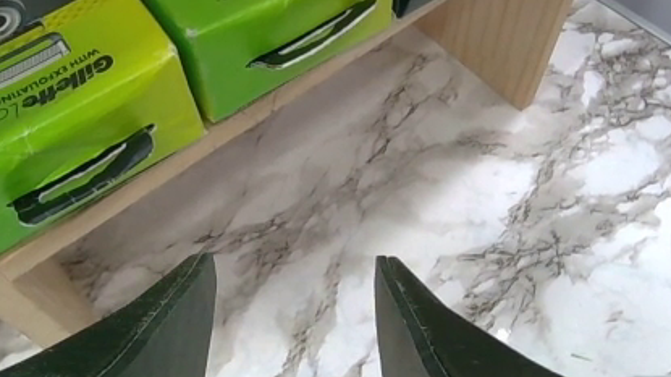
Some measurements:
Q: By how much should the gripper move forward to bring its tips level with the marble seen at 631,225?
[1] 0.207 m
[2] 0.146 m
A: 1
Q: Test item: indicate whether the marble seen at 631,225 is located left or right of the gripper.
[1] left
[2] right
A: 2
